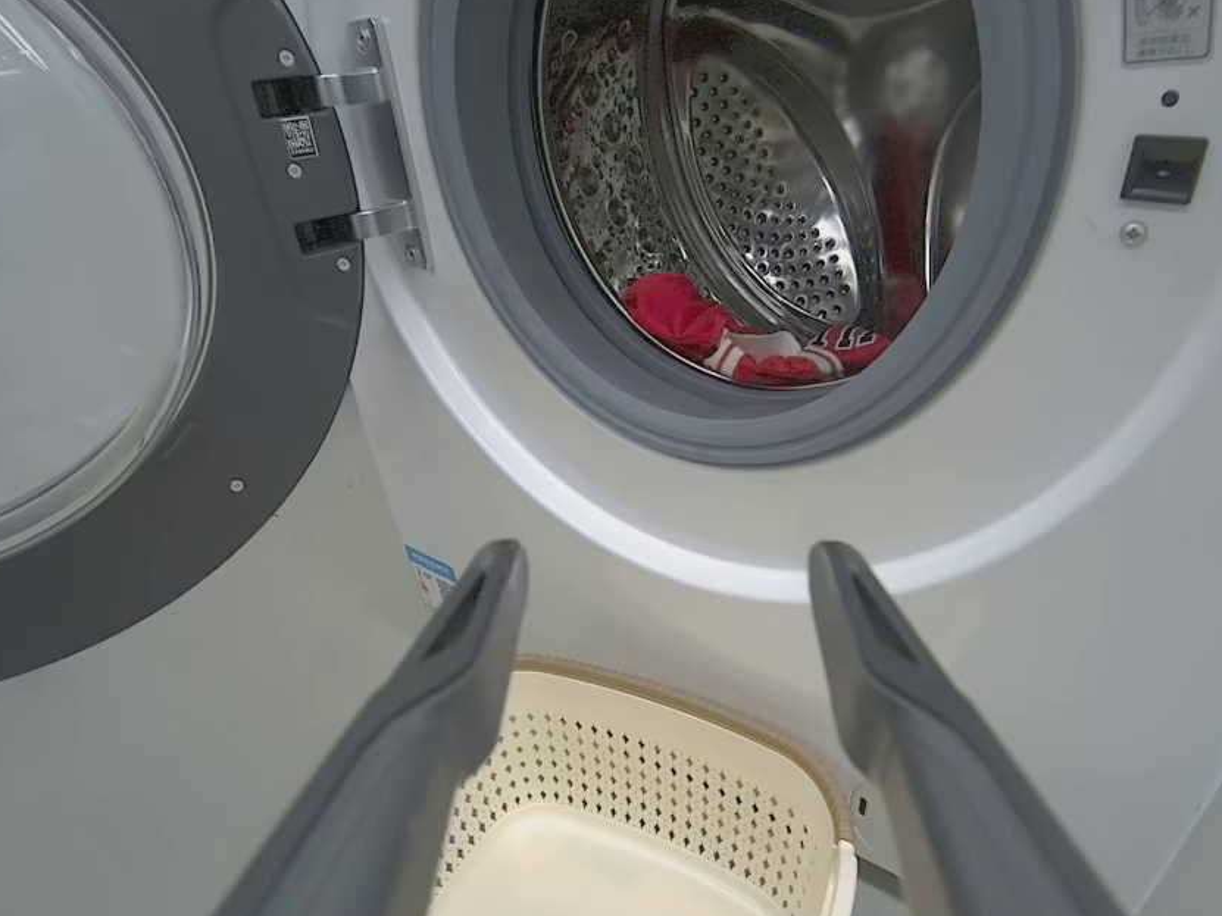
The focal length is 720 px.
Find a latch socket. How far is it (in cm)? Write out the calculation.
Position in the image: (1163, 166)
Edges: (1128, 165), (1199, 172)
Size in the image = √((1199 − 1128)² + (172 − 165)²) = 71 px
Real size ≈ 2.0 cm
Distance = focal length × real size ÷ size in the image = 720 × 2.0 ÷ 71 = 20.3 cm
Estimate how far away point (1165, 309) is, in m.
0.233
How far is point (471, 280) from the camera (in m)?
0.420
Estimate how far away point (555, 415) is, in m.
0.438
